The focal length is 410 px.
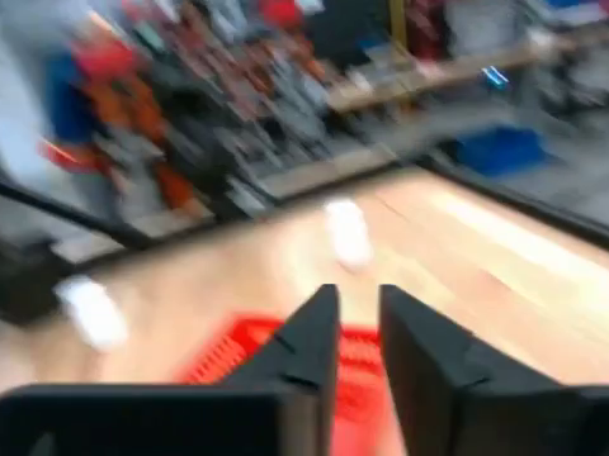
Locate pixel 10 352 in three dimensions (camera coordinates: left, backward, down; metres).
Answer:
(0.368, -0.517, 0.156)

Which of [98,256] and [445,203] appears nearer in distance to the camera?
[445,203]

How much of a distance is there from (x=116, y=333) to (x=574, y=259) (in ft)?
1.640

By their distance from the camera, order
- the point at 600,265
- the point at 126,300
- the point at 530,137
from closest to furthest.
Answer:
the point at 600,265
the point at 126,300
the point at 530,137

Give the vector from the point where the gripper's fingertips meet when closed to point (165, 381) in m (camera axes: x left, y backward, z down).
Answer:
(0.153, -0.305, 0.136)

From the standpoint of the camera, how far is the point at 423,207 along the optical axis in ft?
1.948

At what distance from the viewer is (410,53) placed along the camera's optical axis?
8.966 ft

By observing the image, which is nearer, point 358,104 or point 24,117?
point 358,104

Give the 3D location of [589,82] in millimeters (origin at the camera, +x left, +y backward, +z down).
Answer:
(-2144, -2995, -1094)

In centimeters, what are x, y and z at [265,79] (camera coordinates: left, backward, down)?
(18.8, -200.8, -73.0)

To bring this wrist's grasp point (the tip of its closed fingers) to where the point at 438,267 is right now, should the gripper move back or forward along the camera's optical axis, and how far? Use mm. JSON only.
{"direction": "forward", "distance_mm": 340}

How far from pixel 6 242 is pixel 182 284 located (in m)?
0.249

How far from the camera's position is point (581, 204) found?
2.087m

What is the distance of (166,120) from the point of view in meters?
0.517

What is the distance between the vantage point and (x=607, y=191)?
2.136 m

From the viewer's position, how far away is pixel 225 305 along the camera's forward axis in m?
0.489

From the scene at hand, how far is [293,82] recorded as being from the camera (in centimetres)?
204.9

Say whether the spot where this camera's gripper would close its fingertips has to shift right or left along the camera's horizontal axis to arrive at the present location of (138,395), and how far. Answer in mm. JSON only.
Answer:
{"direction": "left", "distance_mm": 27}

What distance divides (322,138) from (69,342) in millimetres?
1883

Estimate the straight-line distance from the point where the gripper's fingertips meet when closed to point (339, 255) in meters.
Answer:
0.396

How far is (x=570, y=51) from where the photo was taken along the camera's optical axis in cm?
279.0

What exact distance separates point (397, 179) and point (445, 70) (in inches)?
72.83

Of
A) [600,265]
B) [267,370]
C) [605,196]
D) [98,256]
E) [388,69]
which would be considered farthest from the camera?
[388,69]

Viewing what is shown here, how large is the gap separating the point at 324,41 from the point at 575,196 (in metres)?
1.787

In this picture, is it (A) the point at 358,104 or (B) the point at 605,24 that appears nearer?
(A) the point at 358,104

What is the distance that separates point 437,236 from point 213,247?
0.346 meters

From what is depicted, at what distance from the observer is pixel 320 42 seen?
8.768 ft
